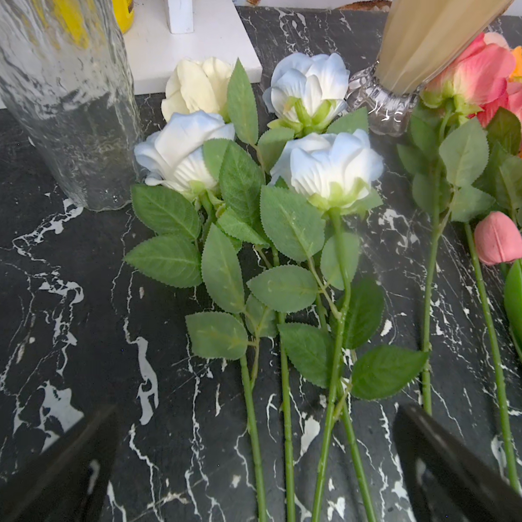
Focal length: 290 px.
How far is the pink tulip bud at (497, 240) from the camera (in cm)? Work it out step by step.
Physical size ≈ 4.3 cm
Opposite edges: (492, 212), (502, 262)
Size in pixels = √((502 − 492)² + (262 − 212)²) = 51 px
Distance = focal length × physical size ÷ size in pixels = 290 × 4.3 ÷ 51 = 24.5 cm
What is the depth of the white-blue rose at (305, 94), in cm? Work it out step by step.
Physical size ≈ 7.7 cm
Opposite edges: (263, 93), (345, 95)
Size in pixels = √((345 − 263)² + (95 − 93)²) = 82 px
Distance = focal length × physical size ÷ size in pixels = 290 × 7.7 ÷ 82 = 27.2 cm
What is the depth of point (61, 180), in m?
0.22
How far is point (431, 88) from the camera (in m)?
0.30
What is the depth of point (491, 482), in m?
0.07
